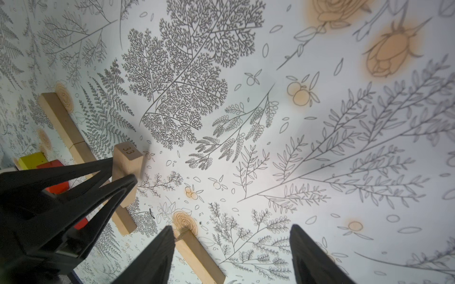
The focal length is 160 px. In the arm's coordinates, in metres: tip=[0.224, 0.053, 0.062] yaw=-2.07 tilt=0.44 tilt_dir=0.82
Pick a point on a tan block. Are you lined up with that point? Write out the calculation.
Tan block: pixel (206, 269)
Where the gripper would land: (256, 183)
Offset right in the picture ≈ -0.052 m
Offset up in the picture ≈ -0.123 m
Picture right, in the arm's axes = (cos(yaw), sin(yaw)) = (cos(-2.07), sin(-2.07)) = (-0.479, -0.878)
Picture up, in the arm's axes = (-sin(yaw), cos(yaw)) = (0.878, -0.479)
Move = offset right · picture right + offset up · picture up = -0.052 · (-0.479, -0.878) + (-0.123) · (0.878, -0.479) = (-0.083, 0.105) m
New position = tip + move = (0.224, 0.053) + (-0.083, 0.105) = (0.141, 0.158) m
Distance to move = √((-0.083)² + 0.105²) = 0.134 m
Lined up (within 0.02 m)? 0.134 ≥ 0.02, so no
